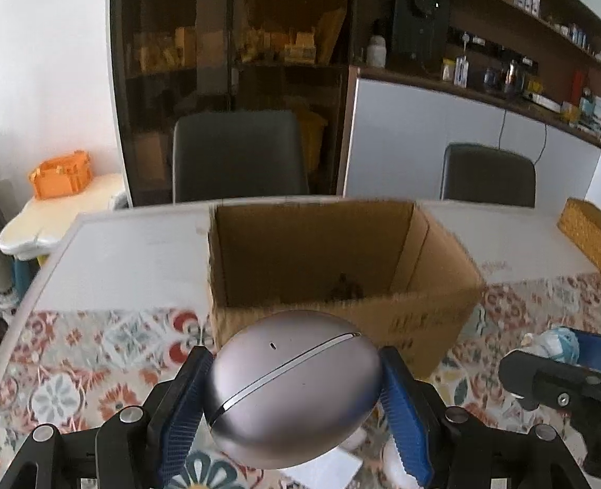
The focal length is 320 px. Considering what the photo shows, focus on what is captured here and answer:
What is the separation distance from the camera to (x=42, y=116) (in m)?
1.169

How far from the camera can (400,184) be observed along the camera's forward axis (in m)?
1.203

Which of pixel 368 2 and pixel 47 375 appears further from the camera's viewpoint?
pixel 368 2

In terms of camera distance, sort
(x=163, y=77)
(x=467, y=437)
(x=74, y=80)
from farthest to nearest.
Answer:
(x=74, y=80) → (x=163, y=77) → (x=467, y=437)

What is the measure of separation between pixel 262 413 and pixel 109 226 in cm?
61.5

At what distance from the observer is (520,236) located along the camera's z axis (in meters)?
0.643

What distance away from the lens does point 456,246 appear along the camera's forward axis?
0.296 m

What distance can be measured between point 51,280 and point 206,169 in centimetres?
56.4

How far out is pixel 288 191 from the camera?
0.970 meters

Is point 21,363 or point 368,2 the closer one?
point 21,363

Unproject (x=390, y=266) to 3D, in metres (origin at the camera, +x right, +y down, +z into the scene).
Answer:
(0.118, 0.028, 0.414)

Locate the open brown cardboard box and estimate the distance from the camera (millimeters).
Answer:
(339, 275), 406 millimeters

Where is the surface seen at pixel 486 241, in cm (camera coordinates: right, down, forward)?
(39.4, -1.3, 60.6)

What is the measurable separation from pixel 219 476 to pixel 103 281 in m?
0.349

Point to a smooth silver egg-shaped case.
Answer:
[292,394]

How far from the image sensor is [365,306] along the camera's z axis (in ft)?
0.742

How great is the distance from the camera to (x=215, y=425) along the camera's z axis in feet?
0.285

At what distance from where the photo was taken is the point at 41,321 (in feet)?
1.170

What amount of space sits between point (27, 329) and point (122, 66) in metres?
0.987
